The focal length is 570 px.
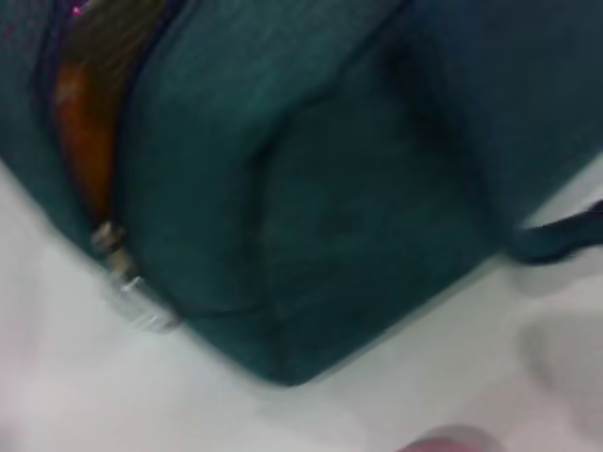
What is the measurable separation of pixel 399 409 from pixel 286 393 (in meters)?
0.050

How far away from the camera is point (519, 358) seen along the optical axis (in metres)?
0.251

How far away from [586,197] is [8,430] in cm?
30.1

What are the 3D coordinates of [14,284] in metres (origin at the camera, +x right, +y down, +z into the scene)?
(-0.160, 0.031, 0.315)

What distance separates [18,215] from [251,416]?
0.610 feet

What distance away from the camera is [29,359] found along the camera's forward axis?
0.292m

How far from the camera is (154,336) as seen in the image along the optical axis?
0.937 ft

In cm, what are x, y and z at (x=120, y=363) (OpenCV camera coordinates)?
(-9.3, 6.7, 28.4)

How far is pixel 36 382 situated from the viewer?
28.6 centimetres

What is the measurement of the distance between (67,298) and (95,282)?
1.6 cm

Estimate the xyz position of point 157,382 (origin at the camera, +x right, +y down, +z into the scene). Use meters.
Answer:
(-0.072, 0.075, 0.277)

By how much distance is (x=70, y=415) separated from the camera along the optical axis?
277mm

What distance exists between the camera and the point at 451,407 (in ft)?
0.812

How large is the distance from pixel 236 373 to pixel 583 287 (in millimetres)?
164

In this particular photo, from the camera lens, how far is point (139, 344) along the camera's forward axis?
0.939 feet

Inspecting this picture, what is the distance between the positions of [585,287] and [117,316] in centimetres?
22.7

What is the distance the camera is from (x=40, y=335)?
0.976 feet

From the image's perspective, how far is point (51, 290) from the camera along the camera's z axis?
30.9 cm
